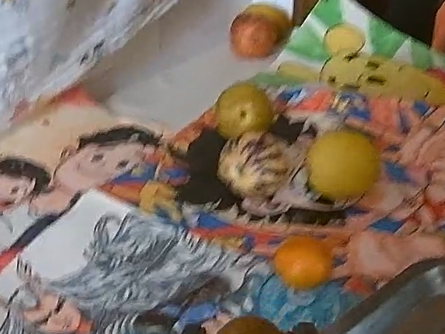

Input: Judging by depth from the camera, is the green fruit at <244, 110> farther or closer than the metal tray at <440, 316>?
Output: Farther
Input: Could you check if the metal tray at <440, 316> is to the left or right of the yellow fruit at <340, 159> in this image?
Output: Right
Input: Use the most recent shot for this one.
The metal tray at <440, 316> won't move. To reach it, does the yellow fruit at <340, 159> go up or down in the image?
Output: Down
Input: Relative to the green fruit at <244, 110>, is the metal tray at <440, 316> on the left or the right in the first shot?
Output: Right
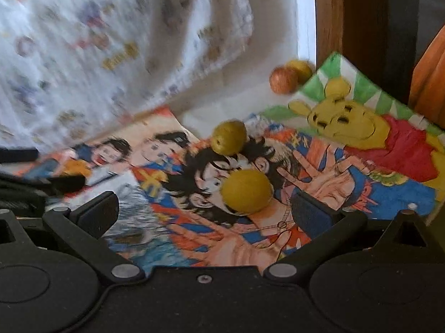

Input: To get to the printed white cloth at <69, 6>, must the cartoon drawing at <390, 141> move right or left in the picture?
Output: Left
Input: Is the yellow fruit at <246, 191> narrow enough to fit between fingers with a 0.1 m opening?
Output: Yes
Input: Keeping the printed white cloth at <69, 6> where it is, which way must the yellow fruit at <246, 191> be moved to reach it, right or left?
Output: Left
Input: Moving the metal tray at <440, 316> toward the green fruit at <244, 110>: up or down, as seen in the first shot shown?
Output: Up
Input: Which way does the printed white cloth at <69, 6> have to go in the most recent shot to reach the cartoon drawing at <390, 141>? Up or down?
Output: Down
